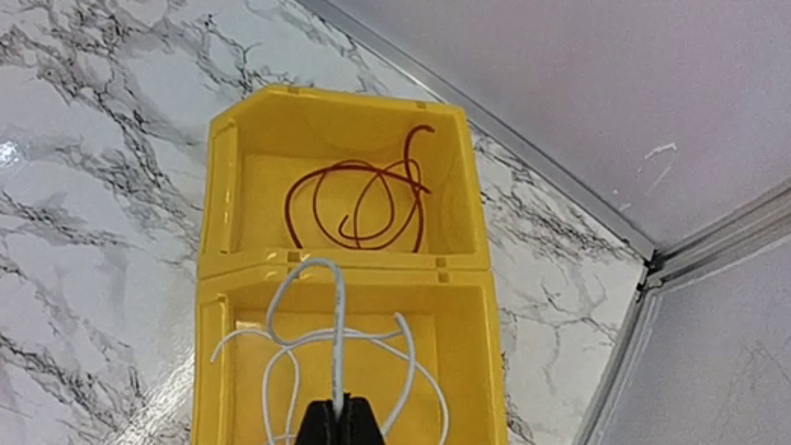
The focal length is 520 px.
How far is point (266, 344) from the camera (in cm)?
33.2
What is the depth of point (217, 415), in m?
0.267
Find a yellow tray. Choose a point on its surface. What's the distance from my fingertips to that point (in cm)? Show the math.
Where the fingertips would meet: at (339, 420), depth ≈ 9.4 cm
Yellow tray: at (280, 133), depth ≈ 37.2 cm
Ahead = object depth - fingertip depth = 37.2 - 9.4 = 27.8 cm
Right of the fingertips ≈ -3.9 cm
Down from the fingertips ≈ -6.8 cm
Straight-line distance = √(ahead² + right² + down²) = √(27.8² + (-3.9)² + (-6.8)²) = 28.9 cm
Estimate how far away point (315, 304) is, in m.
0.327
